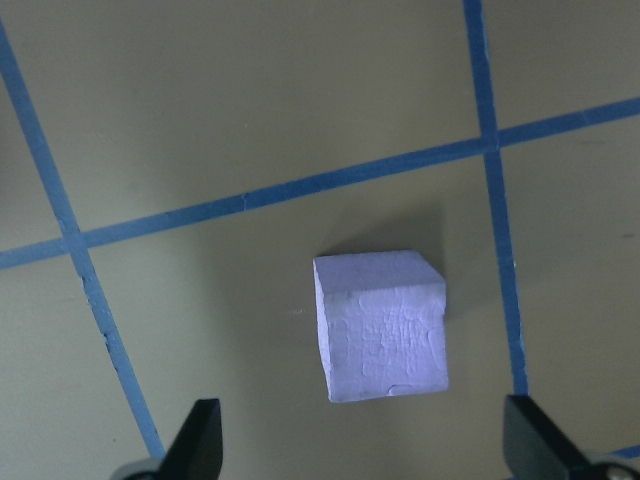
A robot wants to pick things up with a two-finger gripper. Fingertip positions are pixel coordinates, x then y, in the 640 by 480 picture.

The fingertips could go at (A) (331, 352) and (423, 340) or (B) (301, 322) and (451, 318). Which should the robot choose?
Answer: B

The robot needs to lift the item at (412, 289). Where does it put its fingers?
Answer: [[302, 325], [449, 311]]

